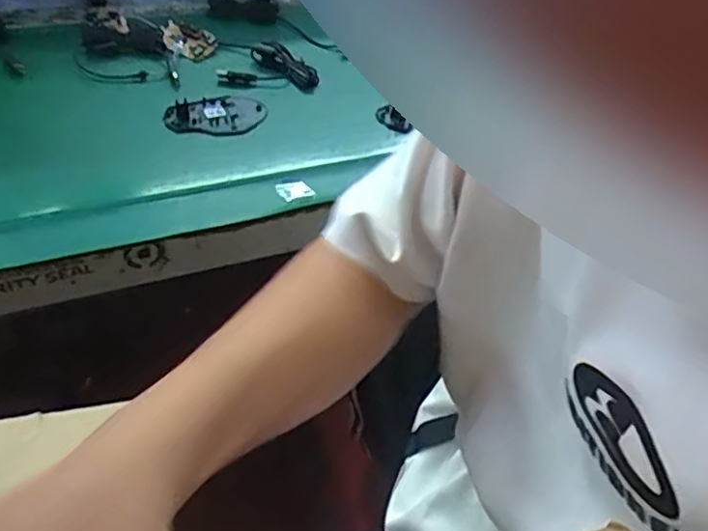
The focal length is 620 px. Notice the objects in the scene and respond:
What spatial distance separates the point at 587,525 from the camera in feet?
1.019

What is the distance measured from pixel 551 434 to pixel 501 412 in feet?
0.134

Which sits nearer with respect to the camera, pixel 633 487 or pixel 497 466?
pixel 633 487

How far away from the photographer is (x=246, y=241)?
0.561 metres

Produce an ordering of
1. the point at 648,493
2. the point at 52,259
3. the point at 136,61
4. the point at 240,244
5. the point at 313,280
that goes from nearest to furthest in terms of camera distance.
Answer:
the point at 648,493, the point at 313,280, the point at 52,259, the point at 240,244, the point at 136,61

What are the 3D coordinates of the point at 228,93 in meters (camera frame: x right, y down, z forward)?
(-0.150, -0.206, 0.731)

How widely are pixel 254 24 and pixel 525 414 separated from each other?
688 mm

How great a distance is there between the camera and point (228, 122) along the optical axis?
2.167 feet

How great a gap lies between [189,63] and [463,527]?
59.8cm

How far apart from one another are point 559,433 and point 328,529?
2.213 feet

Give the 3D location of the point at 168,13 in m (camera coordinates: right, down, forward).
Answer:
(-0.261, -0.355, 0.853)

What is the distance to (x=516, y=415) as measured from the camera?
0.364 m

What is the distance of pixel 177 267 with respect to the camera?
1.801ft

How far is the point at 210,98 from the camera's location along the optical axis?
69.4 cm

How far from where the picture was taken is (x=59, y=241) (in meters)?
0.503

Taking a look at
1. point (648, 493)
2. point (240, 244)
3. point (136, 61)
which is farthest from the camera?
point (136, 61)

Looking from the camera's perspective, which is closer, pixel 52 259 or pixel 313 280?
pixel 313 280

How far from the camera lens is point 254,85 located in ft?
2.421

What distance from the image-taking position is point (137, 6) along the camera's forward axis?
0.836 metres

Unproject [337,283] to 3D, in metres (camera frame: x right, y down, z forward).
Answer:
(-0.010, 0.010, 0.356)

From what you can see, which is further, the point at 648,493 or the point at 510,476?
the point at 510,476

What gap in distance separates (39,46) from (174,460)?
0.714 meters

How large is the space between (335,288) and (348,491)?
0.678m
